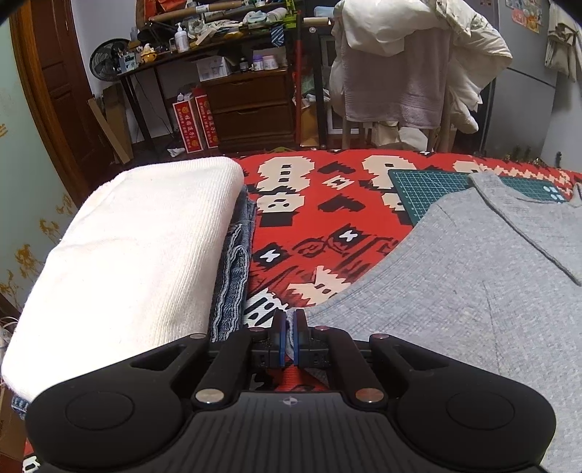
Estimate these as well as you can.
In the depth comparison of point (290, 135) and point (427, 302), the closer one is point (427, 302).
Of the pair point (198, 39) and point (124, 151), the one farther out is point (124, 151).
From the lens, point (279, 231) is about 242mm away.
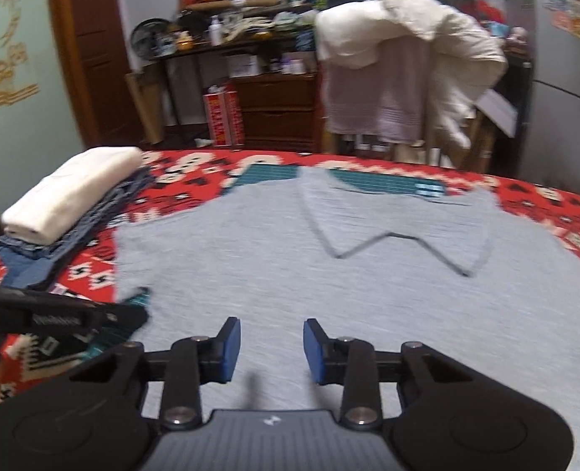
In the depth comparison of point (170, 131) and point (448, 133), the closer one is point (448, 133).
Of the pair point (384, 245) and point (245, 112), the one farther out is point (245, 112).
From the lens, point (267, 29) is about 1399mm away.
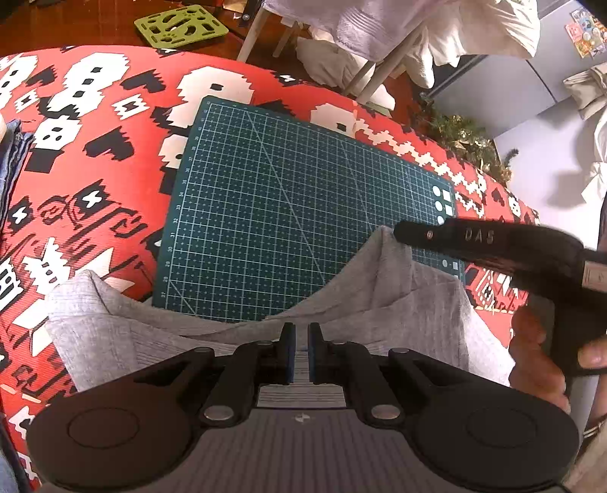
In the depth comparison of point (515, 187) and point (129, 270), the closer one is point (129, 270).
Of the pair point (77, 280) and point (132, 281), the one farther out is point (132, 281).
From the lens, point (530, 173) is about 1091mm away.
